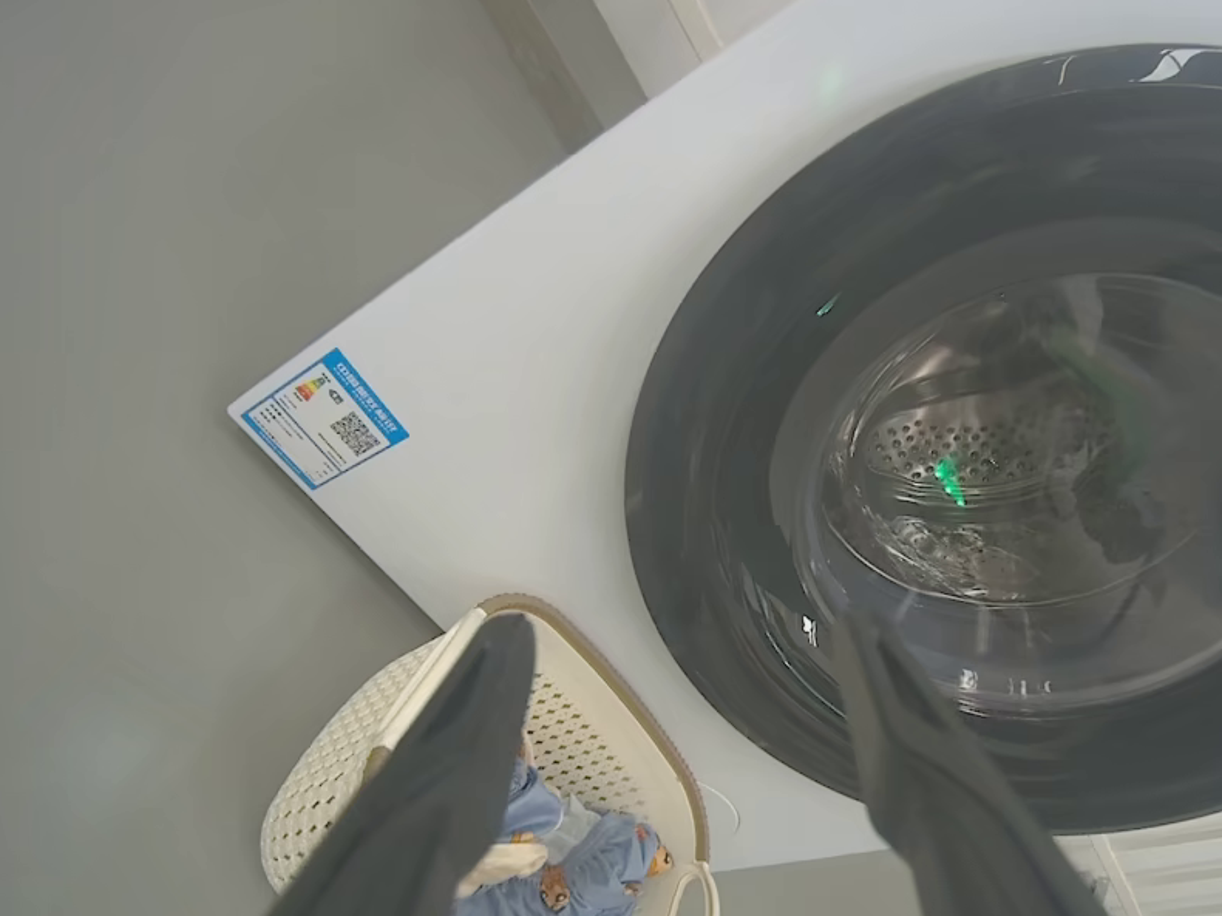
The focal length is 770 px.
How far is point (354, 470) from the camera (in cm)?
49.8
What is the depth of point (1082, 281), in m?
0.369
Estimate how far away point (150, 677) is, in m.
0.423
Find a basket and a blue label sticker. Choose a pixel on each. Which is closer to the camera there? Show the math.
Basket: at (600, 746), depth ≈ 59.4 cm
Blue label sticker: at (325, 422), depth ≈ 47.9 cm
Compare the depths: 47.9 < 59.4
Closer to the camera: blue label sticker
